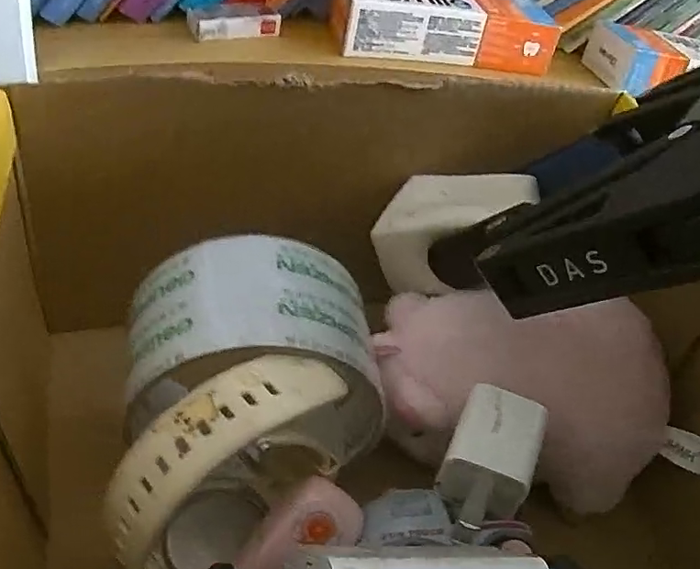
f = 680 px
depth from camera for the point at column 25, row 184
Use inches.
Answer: 9 in
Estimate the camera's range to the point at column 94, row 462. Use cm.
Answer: 23 cm
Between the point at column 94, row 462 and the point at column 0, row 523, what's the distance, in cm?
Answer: 8 cm
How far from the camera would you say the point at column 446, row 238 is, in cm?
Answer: 23 cm
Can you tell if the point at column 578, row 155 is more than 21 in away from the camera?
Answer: no
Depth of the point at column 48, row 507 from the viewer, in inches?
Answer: 8 in
